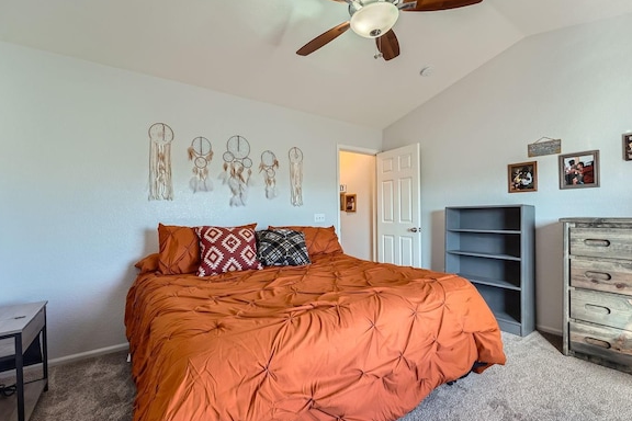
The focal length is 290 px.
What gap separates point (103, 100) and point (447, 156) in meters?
3.56

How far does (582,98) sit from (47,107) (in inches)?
174

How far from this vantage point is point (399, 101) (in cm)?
361

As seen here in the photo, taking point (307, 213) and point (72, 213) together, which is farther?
point (307, 213)

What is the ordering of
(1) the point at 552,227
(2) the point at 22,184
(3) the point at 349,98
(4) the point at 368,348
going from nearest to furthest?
(4) the point at 368,348, (2) the point at 22,184, (1) the point at 552,227, (3) the point at 349,98

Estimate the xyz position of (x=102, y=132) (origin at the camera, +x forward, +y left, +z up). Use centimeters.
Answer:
(243, 177, 65)

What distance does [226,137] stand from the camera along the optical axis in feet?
9.81

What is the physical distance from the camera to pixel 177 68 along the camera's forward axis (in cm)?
259

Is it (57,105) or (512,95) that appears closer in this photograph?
(57,105)

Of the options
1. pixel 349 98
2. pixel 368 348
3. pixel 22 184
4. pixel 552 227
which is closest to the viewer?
pixel 368 348

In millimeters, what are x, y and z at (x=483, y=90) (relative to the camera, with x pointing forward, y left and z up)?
(3169, -1855, 1327)

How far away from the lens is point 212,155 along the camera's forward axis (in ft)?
9.50

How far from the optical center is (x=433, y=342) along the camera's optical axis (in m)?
1.48

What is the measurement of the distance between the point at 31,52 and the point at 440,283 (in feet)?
11.0

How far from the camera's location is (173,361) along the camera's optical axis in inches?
38.4

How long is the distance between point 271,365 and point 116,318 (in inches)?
84.0

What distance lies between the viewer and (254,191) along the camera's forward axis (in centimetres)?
313

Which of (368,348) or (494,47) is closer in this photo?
(368,348)

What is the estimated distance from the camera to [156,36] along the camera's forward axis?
2.25 m

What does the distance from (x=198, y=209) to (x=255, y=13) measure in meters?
1.75

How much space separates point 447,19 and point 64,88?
3.19m

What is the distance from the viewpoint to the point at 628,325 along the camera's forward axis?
1.93 metres

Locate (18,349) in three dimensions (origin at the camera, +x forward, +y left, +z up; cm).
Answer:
(138, 141, -66)
